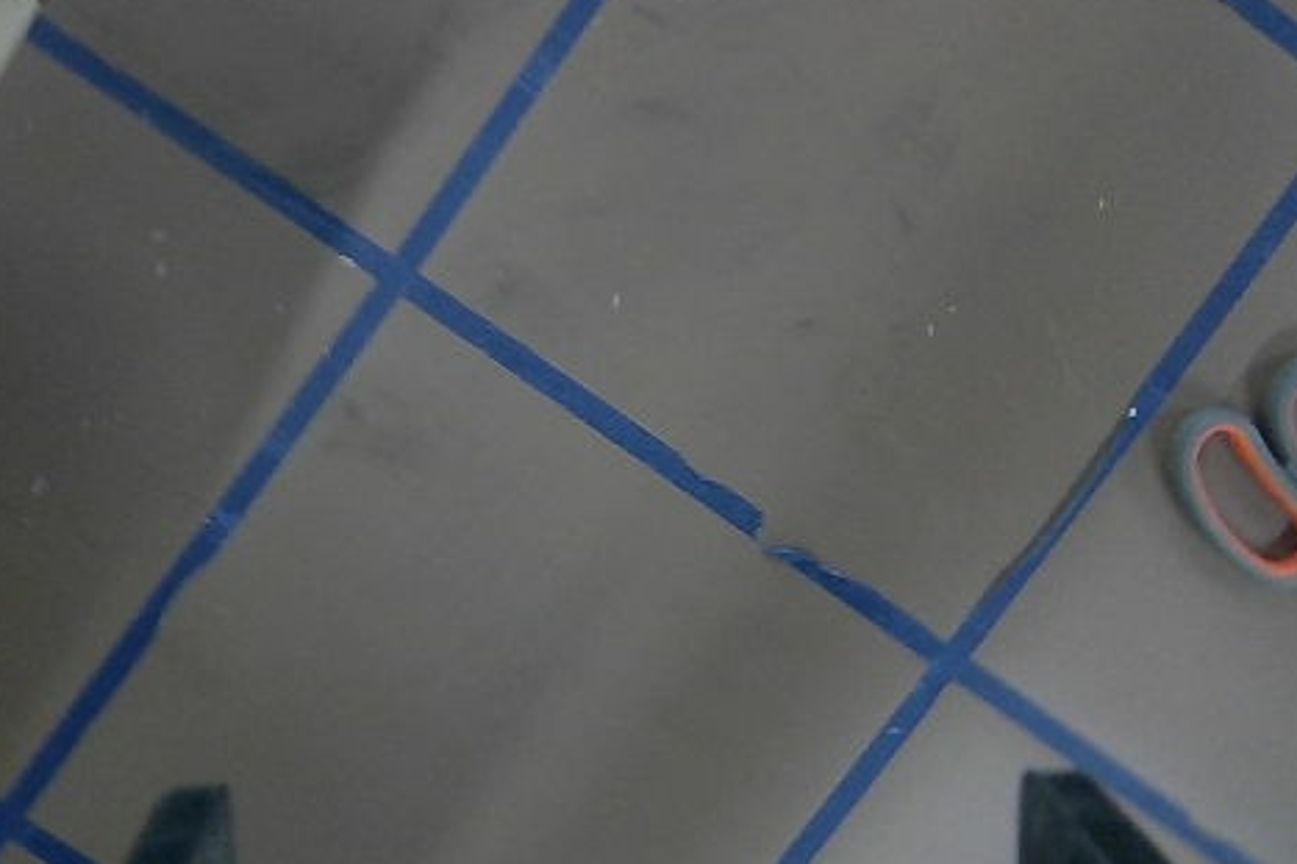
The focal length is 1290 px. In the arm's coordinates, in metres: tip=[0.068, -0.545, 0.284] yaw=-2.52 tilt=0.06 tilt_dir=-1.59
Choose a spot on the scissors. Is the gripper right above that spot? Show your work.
Scissors: at (1295, 476)
Going straight down, the gripper lands at: (535, 464)
Error right in the image ≈ 0.262 m
Error up in the image ≈ -0.010 m
Image right, in the arm's axes = (cos(yaw), sin(yaw)) = (cos(-2.52), sin(-2.52)) = (-0.813, -0.582)
Image up, in the arm's axes = (-sin(yaw), cos(yaw)) = (0.582, -0.813)
Move = error right × image right + error up × image up = 0.262 × (-0.813, -0.582) + (-0.010) × (0.582, -0.813) = (-0.219, -0.144) m
Target = tip + move = (0.068, -0.545) + (-0.219, -0.144) = (-0.151, -0.689) m
Length of the move = √((-0.219)² + (-0.144)²) = 0.262 m
Lined up (within 0.02 m)? 0.262 ≥ 0.02, so no
